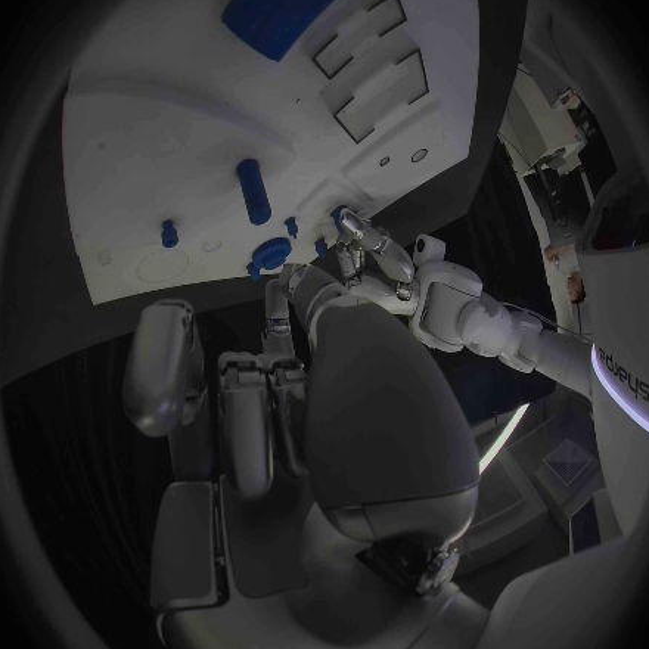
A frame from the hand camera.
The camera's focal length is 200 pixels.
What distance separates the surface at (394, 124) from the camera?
15.0 centimeters
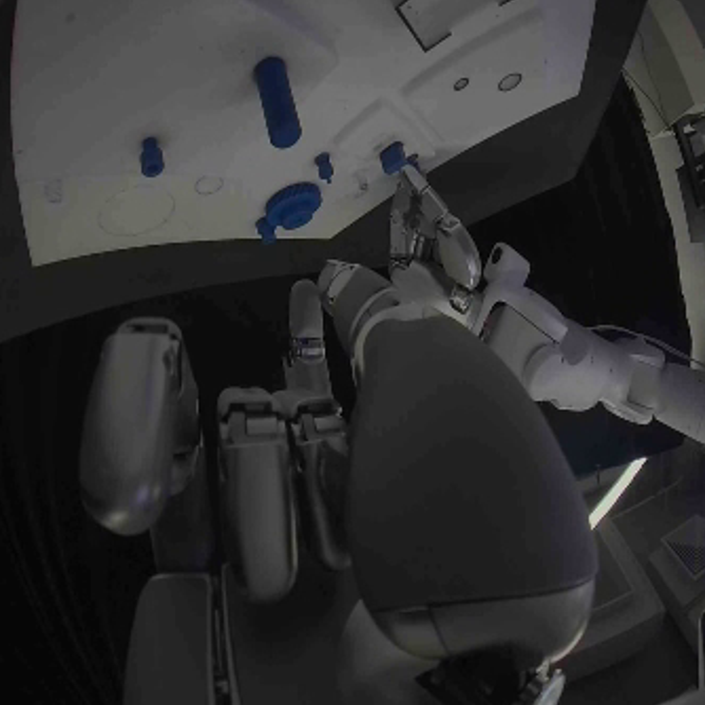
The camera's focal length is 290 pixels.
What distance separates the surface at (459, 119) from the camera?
23.0 centimeters
